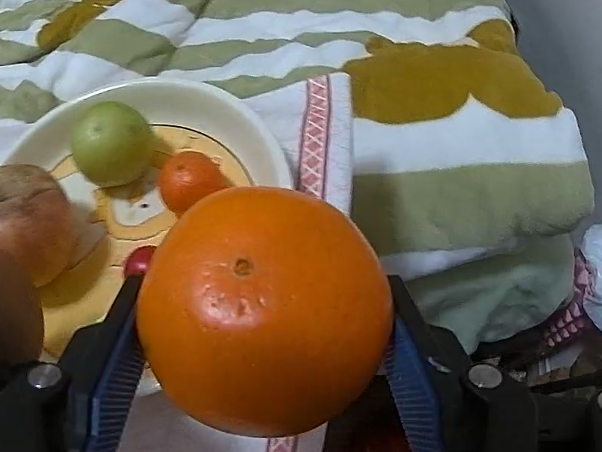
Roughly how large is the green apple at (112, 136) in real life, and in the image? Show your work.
Real size ≈ 5.0 cm
Opposite edges: (112, 100), (112, 185)
Size in pixels = 185 − 100 = 85 px
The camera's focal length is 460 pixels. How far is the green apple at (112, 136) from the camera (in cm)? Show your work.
Depth = focal length × real size ÷ size in pixels = 460 × 5.0 ÷ 85 = 27.1 cm
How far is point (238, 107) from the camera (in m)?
0.266
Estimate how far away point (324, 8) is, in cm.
66.0
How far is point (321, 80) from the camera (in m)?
0.329
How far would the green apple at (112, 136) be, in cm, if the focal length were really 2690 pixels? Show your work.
Depth = focal length × real size ÷ size in pixels = 2690 × 5.0 ÷ 85 = 158.2 cm
